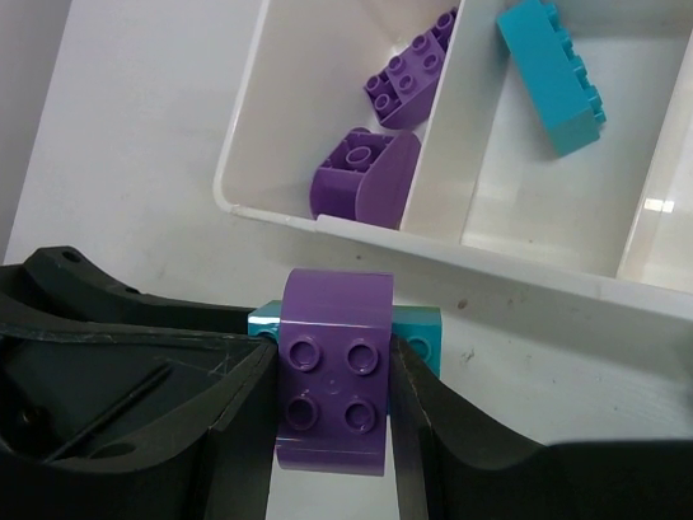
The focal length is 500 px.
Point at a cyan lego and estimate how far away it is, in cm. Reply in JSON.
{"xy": [569, 103], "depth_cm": 20.5}
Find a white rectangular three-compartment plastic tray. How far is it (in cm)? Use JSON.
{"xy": [523, 211], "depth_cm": 24.4}
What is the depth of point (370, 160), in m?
0.249
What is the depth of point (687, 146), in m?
0.209
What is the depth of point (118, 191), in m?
0.448
